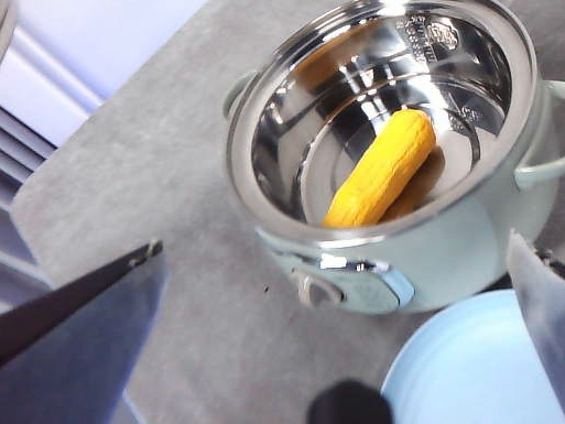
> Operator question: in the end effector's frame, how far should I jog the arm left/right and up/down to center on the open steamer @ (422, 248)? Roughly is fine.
The gripper should go 5 cm right and 9 cm down.
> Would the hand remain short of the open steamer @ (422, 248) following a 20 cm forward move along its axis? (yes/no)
no
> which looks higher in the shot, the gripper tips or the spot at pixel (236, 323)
The gripper tips are higher in the shot.
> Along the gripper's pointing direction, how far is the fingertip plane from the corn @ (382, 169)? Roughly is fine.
Roughly 24 cm ahead of the tips.
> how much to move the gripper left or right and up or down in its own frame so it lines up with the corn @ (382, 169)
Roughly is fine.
To line the gripper up with the corn @ (382, 169) in its own frame, it should move 3 cm right and 7 cm down.
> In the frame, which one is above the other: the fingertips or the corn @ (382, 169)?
In the frame, the corn @ (382, 169) is above the fingertips.
